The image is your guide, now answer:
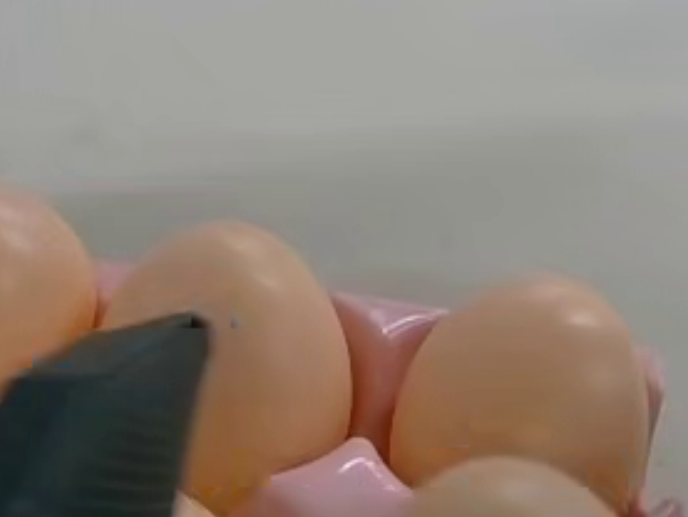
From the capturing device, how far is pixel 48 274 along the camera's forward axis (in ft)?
0.497

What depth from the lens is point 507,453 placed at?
13.6 centimetres

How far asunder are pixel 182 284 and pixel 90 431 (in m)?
0.079

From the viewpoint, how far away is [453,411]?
0.472 feet

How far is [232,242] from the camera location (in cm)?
15.7

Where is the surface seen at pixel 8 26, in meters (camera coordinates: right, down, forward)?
(-0.108, -0.076, 0.337)

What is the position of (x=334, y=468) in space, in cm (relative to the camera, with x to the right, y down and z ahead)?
(-0.1, 2.9, 13.5)

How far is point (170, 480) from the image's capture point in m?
0.090

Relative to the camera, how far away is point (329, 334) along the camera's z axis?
15.3cm

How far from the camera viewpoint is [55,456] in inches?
2.71

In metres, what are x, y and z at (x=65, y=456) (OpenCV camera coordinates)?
(-0.019, 0.014, 0.069)

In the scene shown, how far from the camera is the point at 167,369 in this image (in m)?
0.091

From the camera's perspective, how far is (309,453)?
141 millimetres
